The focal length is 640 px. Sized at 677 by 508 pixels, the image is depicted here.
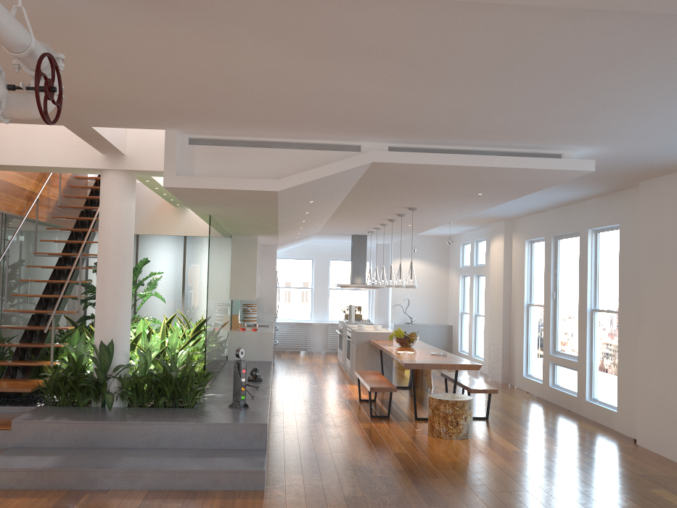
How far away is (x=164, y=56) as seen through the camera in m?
3.31

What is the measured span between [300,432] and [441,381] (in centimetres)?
454

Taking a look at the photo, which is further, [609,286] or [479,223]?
[479,223]

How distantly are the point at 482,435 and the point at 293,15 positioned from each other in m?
5.32

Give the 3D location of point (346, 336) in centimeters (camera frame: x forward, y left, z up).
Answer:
(1144, -14, -147)

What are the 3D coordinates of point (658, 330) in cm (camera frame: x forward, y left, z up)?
(635, -313, -75)

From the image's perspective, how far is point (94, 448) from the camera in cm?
525

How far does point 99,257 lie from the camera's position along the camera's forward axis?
5990 millimetres

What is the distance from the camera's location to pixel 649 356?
6.48 metres

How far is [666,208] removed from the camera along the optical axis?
630 centimetres

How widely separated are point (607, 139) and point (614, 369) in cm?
360

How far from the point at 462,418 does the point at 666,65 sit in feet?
14.0

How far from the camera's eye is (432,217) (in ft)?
29.4

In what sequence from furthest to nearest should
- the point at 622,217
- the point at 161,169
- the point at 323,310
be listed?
the point at 323,310 > the point at 622,217 > the point at 161,169

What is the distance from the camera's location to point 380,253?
14991 millimetres

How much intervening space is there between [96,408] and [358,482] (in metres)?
2.51

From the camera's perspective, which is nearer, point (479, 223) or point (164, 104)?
point (164, 104)

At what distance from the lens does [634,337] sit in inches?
275

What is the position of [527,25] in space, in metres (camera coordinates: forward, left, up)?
(2.84, -0.82, 1.00)

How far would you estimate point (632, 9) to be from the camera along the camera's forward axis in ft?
8.10

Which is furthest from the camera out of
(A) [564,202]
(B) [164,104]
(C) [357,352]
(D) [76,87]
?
(C) [357,352]

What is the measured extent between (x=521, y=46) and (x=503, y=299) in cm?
806

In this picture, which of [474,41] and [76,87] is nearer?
[474,41]
